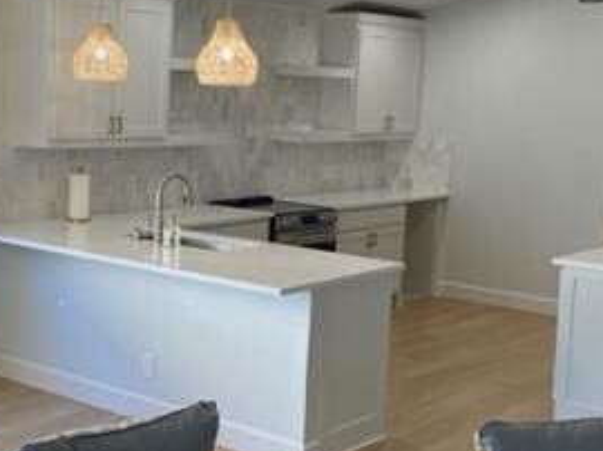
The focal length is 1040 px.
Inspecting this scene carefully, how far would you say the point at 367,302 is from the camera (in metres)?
4.97

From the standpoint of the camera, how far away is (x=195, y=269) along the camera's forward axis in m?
4.74

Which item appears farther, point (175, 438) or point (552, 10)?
point (552, 10)

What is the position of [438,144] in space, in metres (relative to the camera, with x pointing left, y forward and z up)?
(-1.12, 8.90, 0.68)

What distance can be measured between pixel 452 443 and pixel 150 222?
2.19 meters

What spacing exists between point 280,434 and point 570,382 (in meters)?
1.62

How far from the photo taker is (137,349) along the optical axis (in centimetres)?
522

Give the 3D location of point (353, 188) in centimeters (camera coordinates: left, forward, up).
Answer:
(-43, 890, 31)

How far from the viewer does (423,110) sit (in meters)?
8.95

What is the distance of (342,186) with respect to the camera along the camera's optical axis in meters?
8.77

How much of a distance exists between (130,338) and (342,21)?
371 centimetres

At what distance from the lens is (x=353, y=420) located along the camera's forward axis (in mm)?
4994

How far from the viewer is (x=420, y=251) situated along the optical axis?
8886mm

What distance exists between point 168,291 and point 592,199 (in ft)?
14.0

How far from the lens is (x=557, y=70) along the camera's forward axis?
8.26 metres

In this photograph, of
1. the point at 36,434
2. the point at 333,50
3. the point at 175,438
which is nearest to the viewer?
the point at 175,438

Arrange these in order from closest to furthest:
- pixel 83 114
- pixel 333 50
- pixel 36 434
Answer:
1. pixel 36 434
2. pixel 83 114
3. pixel 333 50

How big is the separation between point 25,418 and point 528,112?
4914 millimetres

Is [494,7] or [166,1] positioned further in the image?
[494,7]

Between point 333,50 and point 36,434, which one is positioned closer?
point 36,434

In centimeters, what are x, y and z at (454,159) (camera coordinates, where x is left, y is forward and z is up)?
(-124, 883, 55)

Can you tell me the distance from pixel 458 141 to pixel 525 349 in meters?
2.16

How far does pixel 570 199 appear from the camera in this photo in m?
8.33
